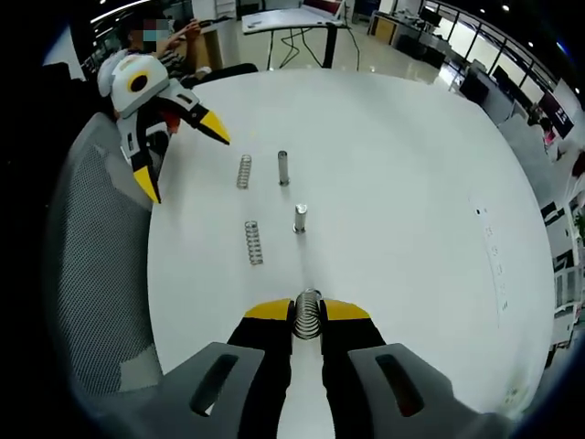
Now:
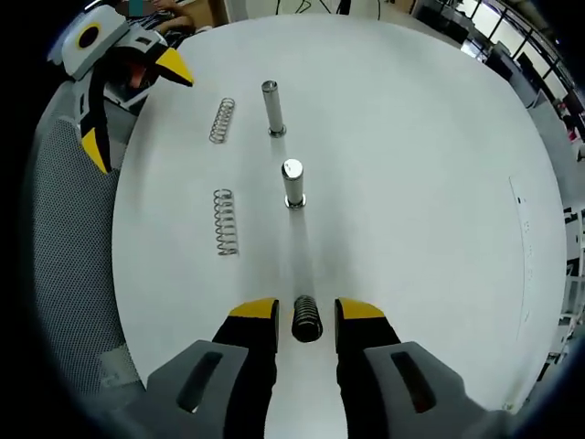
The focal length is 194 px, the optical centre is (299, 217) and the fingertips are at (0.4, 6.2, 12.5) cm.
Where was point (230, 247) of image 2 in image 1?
[258, 259]
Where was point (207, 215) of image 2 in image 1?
[239, 239]
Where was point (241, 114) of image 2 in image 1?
[256, 166]
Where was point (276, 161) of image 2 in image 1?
[285, 203]
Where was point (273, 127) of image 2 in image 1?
[282, 179]
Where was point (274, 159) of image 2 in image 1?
[284, 202]
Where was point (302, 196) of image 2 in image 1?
[304, 224]
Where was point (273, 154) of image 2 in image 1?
[283, 198]
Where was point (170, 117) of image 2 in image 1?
[197, 162]
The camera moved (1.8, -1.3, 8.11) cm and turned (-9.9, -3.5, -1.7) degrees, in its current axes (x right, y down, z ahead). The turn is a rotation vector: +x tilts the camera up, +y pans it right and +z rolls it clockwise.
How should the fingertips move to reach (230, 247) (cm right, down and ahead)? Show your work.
Match in image 1: (258, 259)
Lens distortion: small
With the camera's turn undone = (258, 259) rotated by (9.9, 3.5, 1.7) degrees = (270, 224)
Shift in x = 270 − 230 = 40 px
Pixels from centre = 270 − 299 = -29 px
Depth = (focal length × move right − pixels from centre × move ahead) / shift = (194 × 1.8 − (-29) × 8.11) / 40 = (349.2 − (-235.19)) / 40 = 584.39 / 40 = 14.6 cm
Right of the camera ≈ -5.5 cm
Down from the camera ≈ 2.3 cm
From the fingertips = (right, down, depth) − fingertips = (-5.5, 2.3, 14.6) − (0.4, 6.2, 12.5) = (-5.9, -3.9, 2.1) cm
Would the fingertips close on that exact spot? no
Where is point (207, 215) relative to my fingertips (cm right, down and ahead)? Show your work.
Match in image 1: (239, 239)
Lens distortion: too large to triangulate
Depth by eye ≈ 15.5 cm
Right of the camera ≈ -7.9 cm
Down from the camera ≈ -0.2 cm
From the fingertips = (right, down, depth) − fingertips = (-7.9, -0.2, 15.5) − (0.4, 6.2, 12.5) = (-8.3, -6.4, 3.0) cm
Would the fingertips close on that exact spot? no
